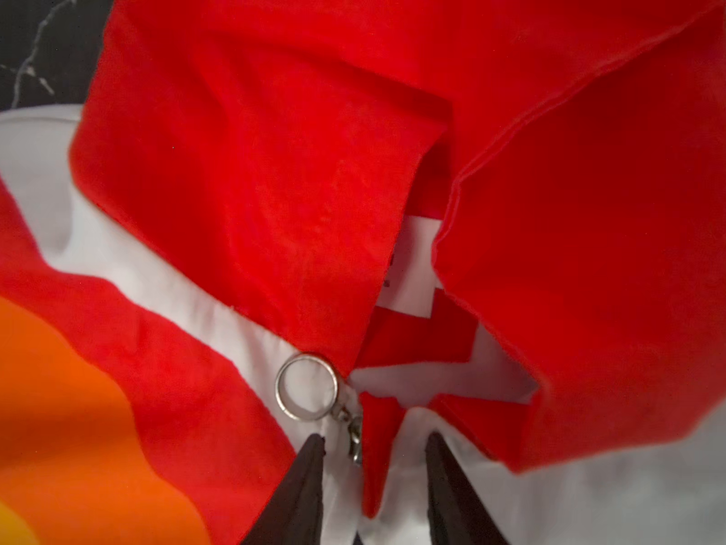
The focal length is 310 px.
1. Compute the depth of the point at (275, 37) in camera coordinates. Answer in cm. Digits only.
9.6
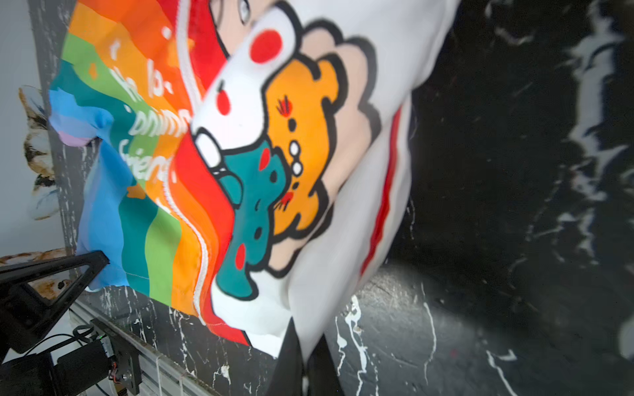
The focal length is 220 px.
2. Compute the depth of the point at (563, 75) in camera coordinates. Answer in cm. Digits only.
8.4
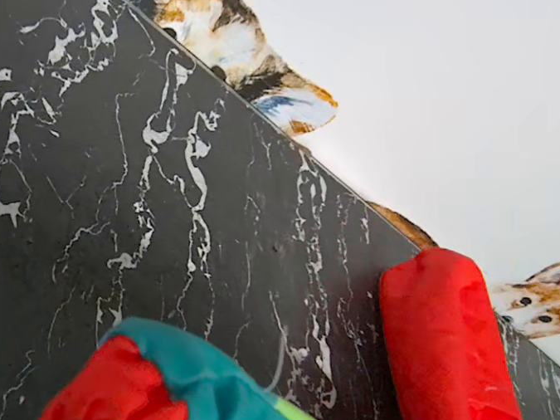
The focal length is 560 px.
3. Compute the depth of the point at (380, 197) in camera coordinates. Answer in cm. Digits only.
64.5
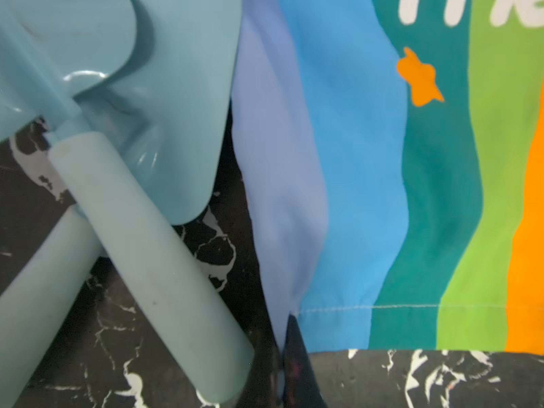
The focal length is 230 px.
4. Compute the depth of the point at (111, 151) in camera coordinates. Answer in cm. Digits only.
8.2
